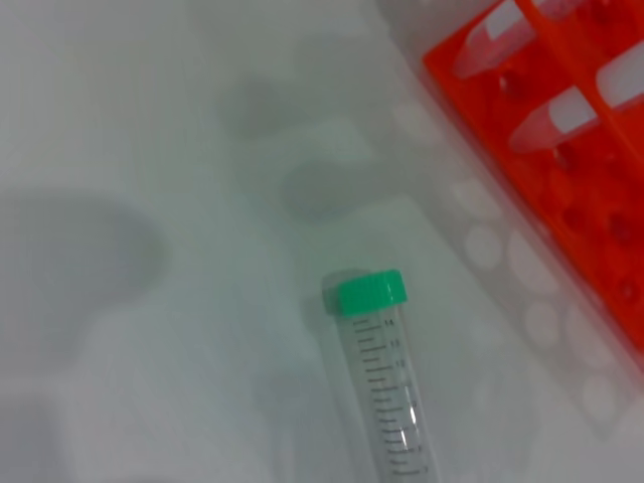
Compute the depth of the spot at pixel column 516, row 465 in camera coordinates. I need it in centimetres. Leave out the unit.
20.8
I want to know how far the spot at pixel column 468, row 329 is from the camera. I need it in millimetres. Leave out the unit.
213
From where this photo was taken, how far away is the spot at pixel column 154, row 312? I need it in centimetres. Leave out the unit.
17.1
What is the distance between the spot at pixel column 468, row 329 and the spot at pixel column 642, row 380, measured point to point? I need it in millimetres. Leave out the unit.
83
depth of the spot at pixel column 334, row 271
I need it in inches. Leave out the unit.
7.8
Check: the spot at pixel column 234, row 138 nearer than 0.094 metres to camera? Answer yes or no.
no
